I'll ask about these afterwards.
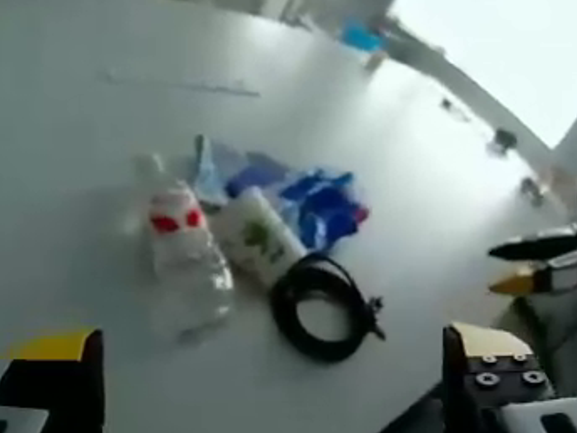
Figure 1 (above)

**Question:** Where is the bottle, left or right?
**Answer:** left

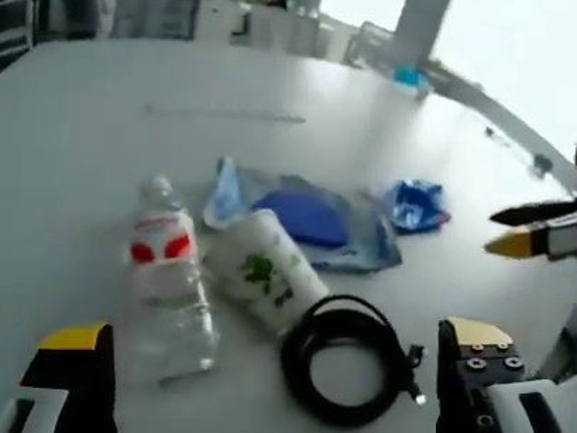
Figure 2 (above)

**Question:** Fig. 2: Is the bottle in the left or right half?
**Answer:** left

